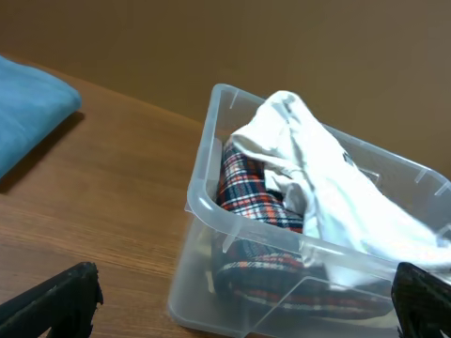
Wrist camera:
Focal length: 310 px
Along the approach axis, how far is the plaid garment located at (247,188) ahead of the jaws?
0.191 meters
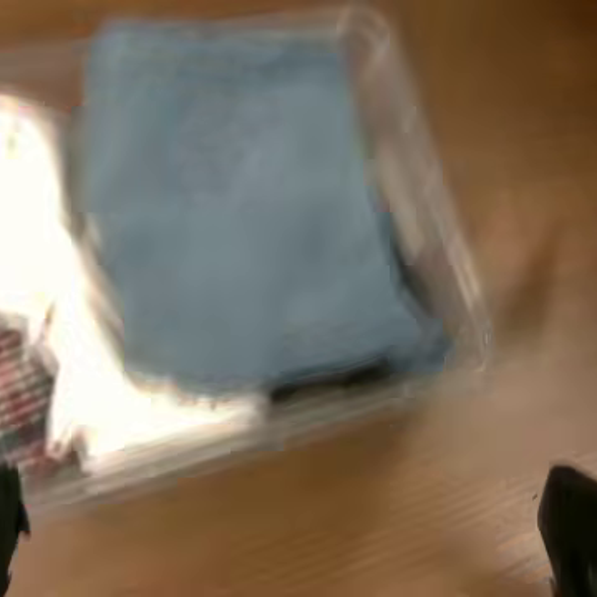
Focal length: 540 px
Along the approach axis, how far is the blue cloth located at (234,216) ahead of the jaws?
0.254 meters
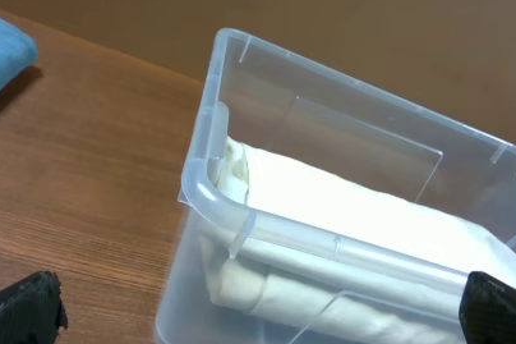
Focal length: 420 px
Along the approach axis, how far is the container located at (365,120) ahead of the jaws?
0.347 meters
